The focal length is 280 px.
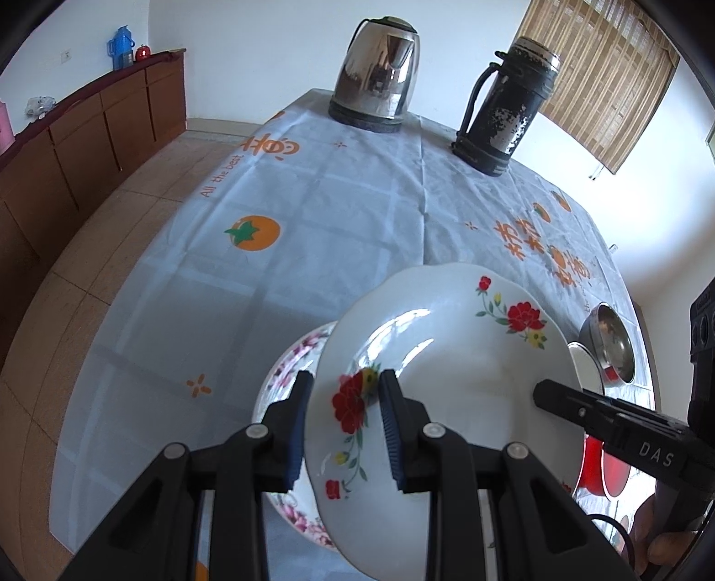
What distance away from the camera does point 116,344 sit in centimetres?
17.3

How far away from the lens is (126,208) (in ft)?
4.026

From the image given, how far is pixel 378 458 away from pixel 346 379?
4.2 centimetres

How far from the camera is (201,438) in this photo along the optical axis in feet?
0.524

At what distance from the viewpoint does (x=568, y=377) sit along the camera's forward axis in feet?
0.461

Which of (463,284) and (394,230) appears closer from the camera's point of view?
(463,284)

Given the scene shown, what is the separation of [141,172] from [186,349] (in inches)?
80.74

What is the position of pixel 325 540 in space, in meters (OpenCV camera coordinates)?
(-0.017, 0.148, 0.116)

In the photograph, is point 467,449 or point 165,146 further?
point 165,146

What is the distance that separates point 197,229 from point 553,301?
48.4 cm

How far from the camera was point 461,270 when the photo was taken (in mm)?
147

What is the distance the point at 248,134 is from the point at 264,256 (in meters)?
2.138

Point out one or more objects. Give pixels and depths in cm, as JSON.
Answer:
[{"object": "red-flowered plate", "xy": [447, 388], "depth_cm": 14.1}]

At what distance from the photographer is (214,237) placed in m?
0.260

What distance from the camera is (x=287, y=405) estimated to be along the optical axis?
89 millimetres

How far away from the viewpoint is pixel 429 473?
6.3cm

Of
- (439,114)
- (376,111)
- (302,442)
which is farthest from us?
(439,114)

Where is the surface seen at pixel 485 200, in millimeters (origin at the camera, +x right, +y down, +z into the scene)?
(227, -162, 442)
